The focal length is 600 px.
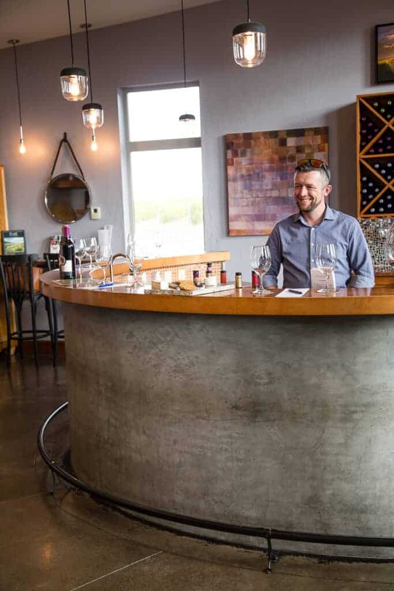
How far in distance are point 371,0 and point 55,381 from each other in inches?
192

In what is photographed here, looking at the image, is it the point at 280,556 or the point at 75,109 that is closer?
the point at 280,556

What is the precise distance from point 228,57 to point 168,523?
17.2ft

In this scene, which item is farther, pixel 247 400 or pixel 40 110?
pixel 40 110

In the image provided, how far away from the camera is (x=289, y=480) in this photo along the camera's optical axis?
259 cm

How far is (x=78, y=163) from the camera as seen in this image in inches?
282

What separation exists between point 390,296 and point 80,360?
178 cm

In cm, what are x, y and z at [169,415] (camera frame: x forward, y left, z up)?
(281, 13, -56)

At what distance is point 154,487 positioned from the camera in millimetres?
2896

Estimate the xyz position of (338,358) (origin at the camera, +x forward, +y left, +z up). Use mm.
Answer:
(2494, -585, -258)

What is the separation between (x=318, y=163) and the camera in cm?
329

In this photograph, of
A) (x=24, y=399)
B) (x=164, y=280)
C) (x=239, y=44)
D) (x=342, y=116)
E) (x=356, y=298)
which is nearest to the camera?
(x=356, y=298)

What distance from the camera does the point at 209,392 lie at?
2689mm

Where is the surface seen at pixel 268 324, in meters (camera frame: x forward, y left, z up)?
(2.56, -0.30, -0.12)

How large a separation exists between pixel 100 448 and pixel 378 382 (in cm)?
150

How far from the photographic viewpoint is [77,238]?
283 inches

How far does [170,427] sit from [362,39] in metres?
4.91

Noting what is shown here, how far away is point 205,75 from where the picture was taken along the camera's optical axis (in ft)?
21.8

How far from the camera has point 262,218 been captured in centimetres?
659

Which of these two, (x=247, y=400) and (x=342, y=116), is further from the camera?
(x=342, y=116)

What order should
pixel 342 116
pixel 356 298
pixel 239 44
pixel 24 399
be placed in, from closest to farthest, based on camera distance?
pixel 356 298 → pixel 239 44 → pixel 24 399 → pixel 342 116

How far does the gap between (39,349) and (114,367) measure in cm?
465

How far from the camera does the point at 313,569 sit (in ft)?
8.09
